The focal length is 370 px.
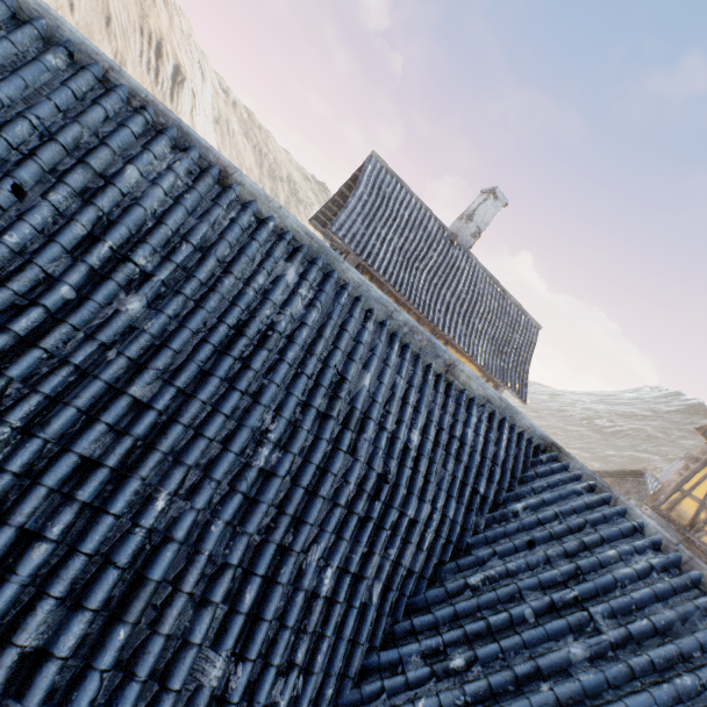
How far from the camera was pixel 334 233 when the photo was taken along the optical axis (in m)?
10.7

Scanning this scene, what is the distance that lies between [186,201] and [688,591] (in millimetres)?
5177

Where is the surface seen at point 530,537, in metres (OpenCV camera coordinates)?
(1.79, 1.85, 3.78)

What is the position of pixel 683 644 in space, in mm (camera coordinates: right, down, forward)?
(2468, 2178, 2831)

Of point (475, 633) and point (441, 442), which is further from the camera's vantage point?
point (441, 442)

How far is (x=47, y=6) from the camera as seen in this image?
2.46 meters

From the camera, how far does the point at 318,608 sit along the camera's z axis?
9.37ft

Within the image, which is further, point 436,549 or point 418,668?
point 436,549

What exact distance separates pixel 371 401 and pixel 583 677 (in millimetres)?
2544

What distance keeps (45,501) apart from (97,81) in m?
2.83

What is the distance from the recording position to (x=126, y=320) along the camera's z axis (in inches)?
98.2

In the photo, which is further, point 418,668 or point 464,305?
point 464,305

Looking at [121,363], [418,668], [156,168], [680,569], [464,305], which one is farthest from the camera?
[464,305]

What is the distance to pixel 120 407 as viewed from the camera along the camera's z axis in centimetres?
238

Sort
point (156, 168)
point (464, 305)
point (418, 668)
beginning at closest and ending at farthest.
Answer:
point (156, 168) < point (418, 668) < point (464, 305)

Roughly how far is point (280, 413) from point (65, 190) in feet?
6.86

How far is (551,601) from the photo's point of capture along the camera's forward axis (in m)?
3.23

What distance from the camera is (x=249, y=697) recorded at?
246 centimetres

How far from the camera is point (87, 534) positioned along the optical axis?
216cm

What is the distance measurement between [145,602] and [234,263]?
92.9 inches

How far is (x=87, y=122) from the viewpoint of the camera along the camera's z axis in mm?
2518

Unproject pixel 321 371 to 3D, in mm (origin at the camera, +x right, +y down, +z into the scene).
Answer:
(-278, 154, 3242)

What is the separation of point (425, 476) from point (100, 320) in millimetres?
3078
